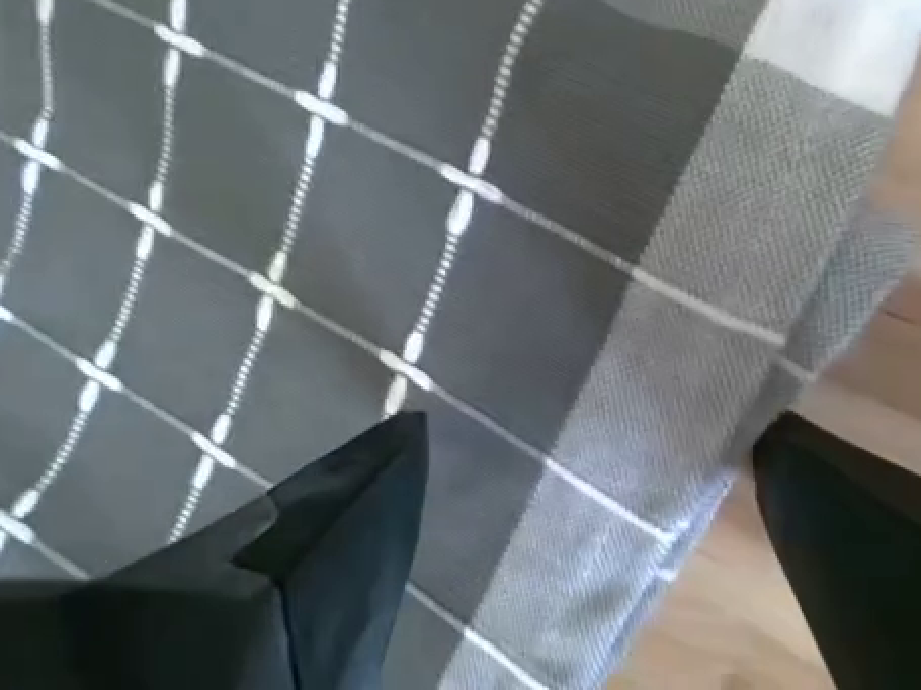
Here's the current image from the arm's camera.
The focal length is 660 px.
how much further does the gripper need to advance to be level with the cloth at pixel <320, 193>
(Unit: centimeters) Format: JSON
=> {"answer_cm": 2.0}
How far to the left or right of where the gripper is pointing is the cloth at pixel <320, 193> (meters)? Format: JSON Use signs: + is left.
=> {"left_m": 0.049}
